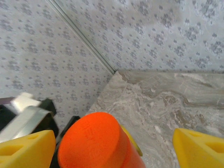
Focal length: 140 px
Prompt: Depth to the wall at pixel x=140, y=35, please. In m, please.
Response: 0.552 metres

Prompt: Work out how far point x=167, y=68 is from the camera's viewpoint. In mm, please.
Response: 619 millimetres

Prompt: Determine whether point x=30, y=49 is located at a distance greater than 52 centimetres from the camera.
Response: yes

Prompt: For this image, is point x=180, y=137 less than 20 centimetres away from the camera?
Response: yes

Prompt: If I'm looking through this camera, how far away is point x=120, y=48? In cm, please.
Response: 70.1 centimetres

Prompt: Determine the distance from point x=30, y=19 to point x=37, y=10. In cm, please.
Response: 6.1 centimetres

